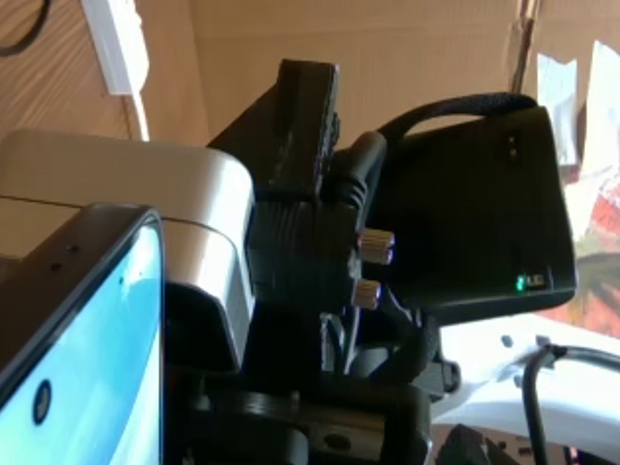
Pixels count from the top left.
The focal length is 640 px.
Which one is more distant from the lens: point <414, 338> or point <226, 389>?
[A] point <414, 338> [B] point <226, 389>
A
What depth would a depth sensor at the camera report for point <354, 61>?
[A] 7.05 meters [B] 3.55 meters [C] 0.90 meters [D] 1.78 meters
C
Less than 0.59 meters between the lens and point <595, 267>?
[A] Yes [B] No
B
